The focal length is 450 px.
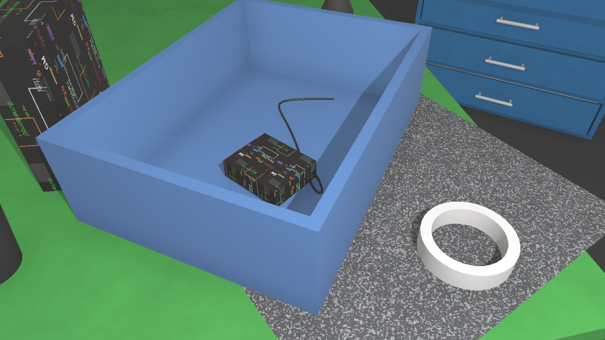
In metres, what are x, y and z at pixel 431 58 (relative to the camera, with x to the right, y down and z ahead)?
(0.498, -0.430, 1.732)

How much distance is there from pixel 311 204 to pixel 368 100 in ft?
0.790

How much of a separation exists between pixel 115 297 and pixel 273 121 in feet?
1.056

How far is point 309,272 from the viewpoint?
1.259 feet

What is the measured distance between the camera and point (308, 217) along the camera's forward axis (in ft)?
1.166

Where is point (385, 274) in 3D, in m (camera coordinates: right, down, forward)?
(0.084, 0.106, 0.457)

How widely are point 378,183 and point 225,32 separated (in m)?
0.329

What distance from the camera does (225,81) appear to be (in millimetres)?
711

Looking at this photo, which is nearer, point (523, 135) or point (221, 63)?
point (221, 63)

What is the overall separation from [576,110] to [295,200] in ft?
4.726

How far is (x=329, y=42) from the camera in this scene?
2.239ft

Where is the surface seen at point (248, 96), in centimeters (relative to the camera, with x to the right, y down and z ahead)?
(-8.4, -11.6, 70.8)

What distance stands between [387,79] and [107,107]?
0.395 meters

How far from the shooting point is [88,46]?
585 mm

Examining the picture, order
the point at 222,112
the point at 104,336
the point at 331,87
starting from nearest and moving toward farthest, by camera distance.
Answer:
the point at 104,336, the point at 222,112, the point at 331,87

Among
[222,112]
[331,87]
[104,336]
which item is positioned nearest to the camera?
[104,336]

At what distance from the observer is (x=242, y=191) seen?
54.6 cm

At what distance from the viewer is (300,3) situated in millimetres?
1000

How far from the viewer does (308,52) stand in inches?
27.94

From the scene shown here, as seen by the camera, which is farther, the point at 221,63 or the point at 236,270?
the point at 221,63

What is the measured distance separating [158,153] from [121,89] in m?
0.116

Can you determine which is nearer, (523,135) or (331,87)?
(331,87)

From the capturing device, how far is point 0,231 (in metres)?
0.433
